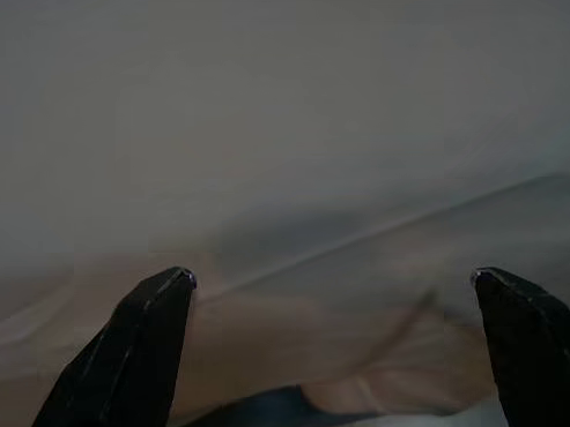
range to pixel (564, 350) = 7.5 centimeters
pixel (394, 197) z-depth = 15.2 centimeters
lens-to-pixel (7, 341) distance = 15.9 centimeters
